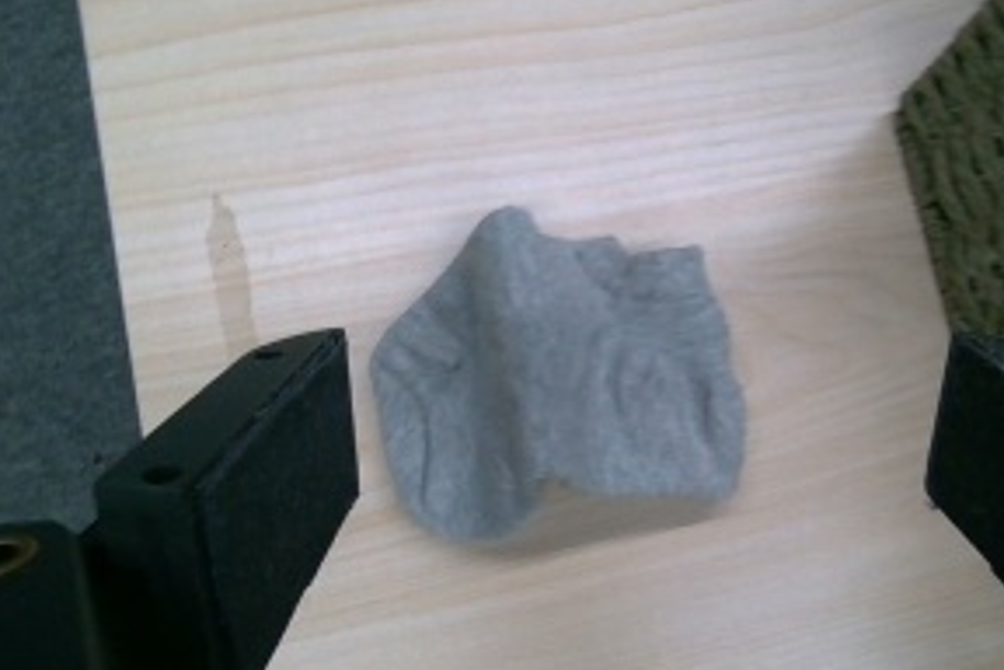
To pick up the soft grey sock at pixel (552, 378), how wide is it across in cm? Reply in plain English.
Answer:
Close to 10.3 cm.
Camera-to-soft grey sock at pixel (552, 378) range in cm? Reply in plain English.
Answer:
I'd say 21.8 cm.
